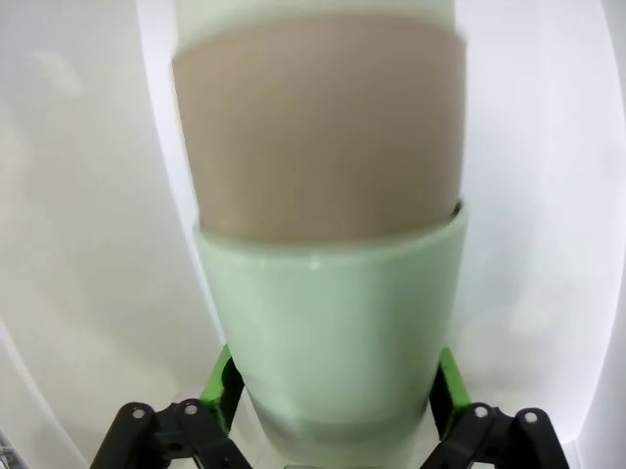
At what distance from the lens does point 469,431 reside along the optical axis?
3.12 inches

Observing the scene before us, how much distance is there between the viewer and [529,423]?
75 mm

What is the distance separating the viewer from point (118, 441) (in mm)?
71

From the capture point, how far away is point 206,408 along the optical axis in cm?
9.1
